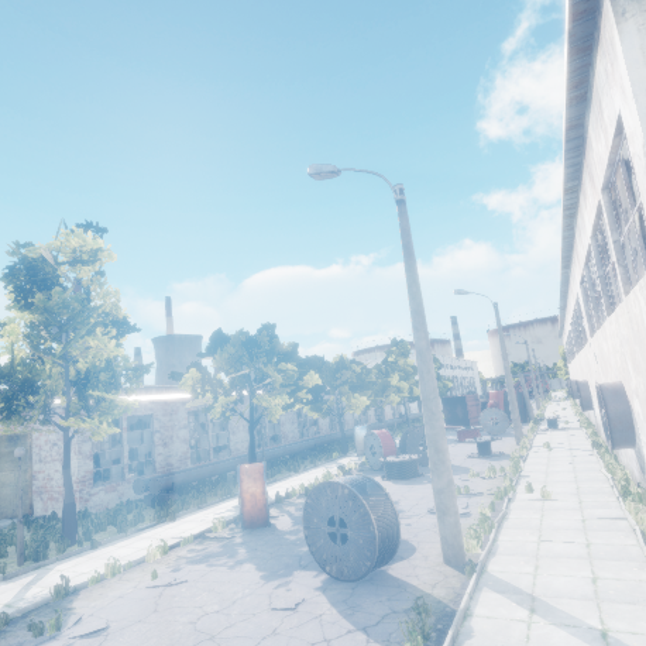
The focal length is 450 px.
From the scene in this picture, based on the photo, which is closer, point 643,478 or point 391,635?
point 391,635

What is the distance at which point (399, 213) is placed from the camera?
37.3 feet

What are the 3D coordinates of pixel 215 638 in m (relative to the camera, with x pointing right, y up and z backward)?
(-1.87, -5.45, -7.64)

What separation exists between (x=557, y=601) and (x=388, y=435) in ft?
53.0

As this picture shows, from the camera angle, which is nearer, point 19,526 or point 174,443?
point 19,526

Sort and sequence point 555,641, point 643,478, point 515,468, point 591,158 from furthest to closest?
point 515,468
point 643,478
point 591,158
point 555,641

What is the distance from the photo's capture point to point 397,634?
718 centimetres

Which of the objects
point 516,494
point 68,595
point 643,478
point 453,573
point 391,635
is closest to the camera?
point 391,635

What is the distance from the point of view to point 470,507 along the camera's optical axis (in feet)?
47.5

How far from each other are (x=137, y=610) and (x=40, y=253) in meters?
12.8

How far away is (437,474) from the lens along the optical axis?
1016cm

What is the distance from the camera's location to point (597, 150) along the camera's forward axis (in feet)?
34.2

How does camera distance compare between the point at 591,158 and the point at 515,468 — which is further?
the point at 515,468

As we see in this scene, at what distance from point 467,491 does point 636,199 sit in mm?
12497

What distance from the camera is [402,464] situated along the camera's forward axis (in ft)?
67.3

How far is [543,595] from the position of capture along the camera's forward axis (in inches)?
314

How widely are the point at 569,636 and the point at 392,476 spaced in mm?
14190

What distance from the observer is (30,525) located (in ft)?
60.3

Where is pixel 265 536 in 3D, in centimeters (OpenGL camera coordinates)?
(-176, -652, -1356)

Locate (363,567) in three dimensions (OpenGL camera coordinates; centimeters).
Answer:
(81, -502, -916)

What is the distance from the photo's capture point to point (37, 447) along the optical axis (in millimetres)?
21436

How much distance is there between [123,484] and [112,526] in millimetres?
4937

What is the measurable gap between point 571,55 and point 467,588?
10.4 metres
